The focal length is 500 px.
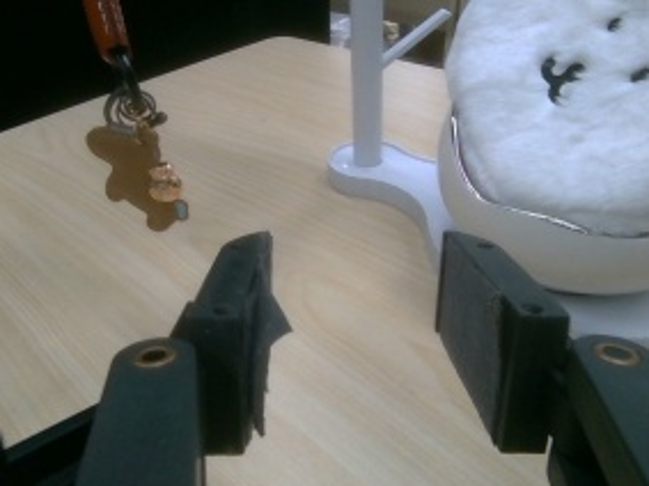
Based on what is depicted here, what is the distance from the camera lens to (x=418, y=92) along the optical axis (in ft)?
1.591

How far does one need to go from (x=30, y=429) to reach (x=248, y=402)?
18.7 cm

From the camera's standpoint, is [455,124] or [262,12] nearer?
[455,124]

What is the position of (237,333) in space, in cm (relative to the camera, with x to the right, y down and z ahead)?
(-1.3, 1.3, 7.1)

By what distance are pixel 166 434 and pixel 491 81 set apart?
0.685 ft

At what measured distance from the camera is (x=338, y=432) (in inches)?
8.14

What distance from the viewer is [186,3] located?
2.867ft

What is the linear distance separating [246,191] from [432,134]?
0.539 ft

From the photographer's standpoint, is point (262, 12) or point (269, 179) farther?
point (262, 12)

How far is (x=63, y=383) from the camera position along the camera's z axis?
0.757ft

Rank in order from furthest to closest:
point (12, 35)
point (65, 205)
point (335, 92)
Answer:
point (12, 35)
point (335, 92)
point (65, 205)

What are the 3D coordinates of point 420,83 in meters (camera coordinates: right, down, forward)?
(0.097, -0.161, 0.503)

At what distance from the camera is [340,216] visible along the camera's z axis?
32.7cm

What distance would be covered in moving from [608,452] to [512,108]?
0.596 ft

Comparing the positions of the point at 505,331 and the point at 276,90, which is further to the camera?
the point at 276,90

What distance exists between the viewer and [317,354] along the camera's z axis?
239 millimetres

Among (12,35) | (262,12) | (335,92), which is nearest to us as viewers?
(335,92)

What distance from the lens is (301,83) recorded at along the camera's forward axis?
0.517m

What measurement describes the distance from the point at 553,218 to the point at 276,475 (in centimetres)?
14.7

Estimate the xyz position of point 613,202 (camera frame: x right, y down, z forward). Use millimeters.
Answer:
(105, -15, 183)

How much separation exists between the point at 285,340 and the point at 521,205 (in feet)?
0.411

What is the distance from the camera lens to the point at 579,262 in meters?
0.201

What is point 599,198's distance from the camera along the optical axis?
7.28 inches
